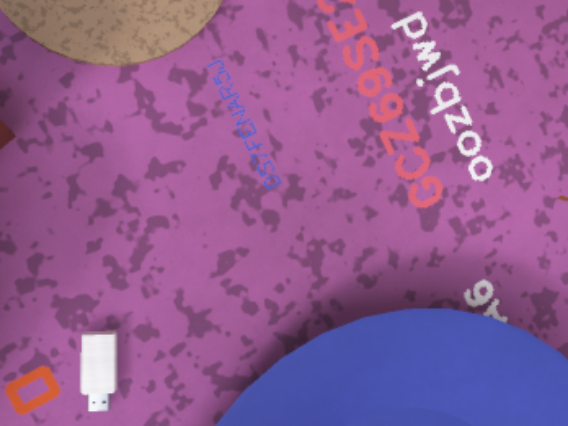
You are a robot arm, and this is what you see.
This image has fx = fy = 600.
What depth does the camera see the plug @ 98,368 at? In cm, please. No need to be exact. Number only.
22
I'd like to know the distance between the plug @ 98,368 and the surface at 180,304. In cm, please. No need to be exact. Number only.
4
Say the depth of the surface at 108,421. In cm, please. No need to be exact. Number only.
23
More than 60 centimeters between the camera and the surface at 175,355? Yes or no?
no
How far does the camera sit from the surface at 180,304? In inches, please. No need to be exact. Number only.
9
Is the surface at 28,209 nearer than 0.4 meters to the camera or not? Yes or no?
yes
